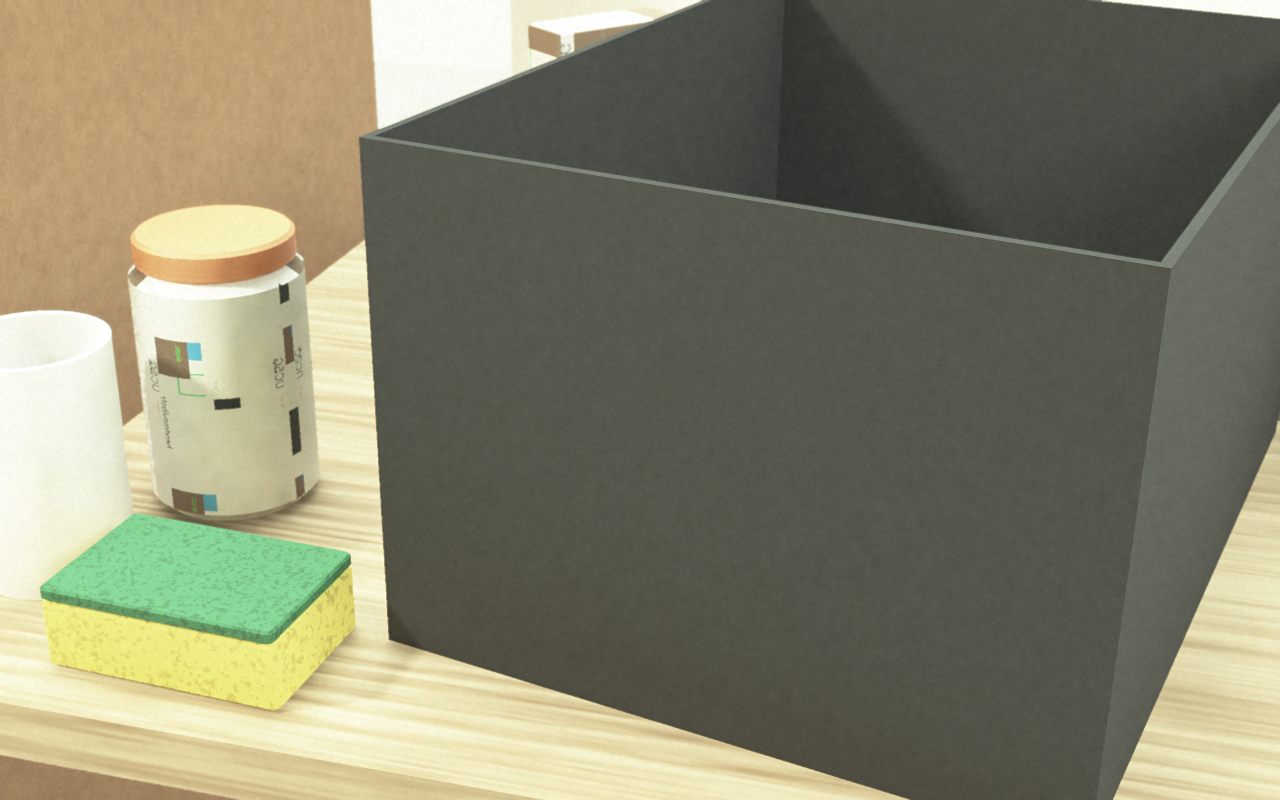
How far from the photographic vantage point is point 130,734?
688 millimetres

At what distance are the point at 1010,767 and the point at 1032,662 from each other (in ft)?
0.15

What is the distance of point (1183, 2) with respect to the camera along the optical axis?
1.34 m

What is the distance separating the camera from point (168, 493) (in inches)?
32.88

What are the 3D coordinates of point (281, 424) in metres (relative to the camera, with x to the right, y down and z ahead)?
(-0.170, 0.012, 0.825)

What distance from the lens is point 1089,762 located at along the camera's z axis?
0.60 metres

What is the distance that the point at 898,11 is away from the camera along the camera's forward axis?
94.9 cm

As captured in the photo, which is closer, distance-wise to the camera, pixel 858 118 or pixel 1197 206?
pixel 1197 206

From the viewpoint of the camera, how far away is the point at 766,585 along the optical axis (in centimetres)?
63.9

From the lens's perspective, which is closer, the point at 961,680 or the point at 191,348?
the point at 961,680

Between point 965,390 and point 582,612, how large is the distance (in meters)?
0.19

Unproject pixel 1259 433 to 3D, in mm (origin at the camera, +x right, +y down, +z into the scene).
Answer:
(307, 17, 862)

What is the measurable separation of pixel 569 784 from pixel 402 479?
14.2 cm

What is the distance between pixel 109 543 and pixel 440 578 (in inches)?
5.76

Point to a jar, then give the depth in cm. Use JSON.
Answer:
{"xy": [224, 361], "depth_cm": 79.8}

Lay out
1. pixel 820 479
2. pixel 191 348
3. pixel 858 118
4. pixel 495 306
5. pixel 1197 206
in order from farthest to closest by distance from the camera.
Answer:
pixel 858 118 > pixel 1197 206 > pixel 191 348 > pixel 495 306 > pixel 820 479

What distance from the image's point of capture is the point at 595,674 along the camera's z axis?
2.275 ft

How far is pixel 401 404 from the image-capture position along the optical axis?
69.0 centimetres
